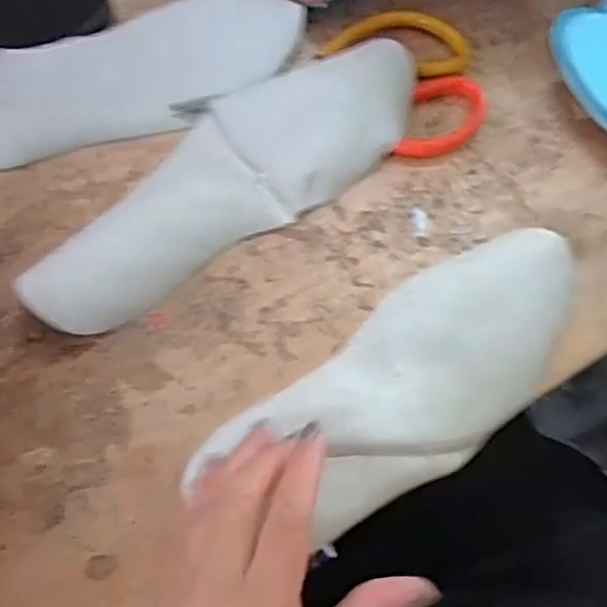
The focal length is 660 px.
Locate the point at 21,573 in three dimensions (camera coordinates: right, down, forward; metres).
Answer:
(-0.134, 0.129, 0.314)

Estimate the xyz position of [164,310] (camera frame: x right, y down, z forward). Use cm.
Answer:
(-7.8, 0.4, 37.2)

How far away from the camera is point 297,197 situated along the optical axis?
0.39 m

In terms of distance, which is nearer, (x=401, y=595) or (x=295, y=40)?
(x=401, y=595)

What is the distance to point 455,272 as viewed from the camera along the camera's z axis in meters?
0.37

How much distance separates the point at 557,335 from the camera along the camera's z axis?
1.180ft

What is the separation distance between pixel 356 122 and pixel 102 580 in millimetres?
286

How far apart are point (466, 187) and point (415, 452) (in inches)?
6.68

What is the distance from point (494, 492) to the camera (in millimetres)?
455

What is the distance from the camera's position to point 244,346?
0.37 meters

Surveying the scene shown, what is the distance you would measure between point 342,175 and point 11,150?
0.20 metres

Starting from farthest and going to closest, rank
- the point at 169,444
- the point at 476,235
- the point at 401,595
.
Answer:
the point at 476,235
the point at 169,444
the point at 401,595

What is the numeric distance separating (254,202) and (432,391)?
149 mm

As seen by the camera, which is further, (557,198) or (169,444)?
(557,198)

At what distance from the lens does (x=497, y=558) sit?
1.443 feet

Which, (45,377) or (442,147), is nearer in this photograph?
(45,377)

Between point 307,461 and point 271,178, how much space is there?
181 millimetres

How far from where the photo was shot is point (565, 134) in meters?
0.42

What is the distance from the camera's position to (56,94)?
40.9 cm

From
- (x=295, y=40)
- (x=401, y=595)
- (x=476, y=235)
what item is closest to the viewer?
(x=401, y=595)

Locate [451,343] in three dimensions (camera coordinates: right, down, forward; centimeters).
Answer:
(8.0, 2.2, 35.7)

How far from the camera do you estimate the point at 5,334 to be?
1.193ft

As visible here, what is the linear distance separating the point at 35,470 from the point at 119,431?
0.04m
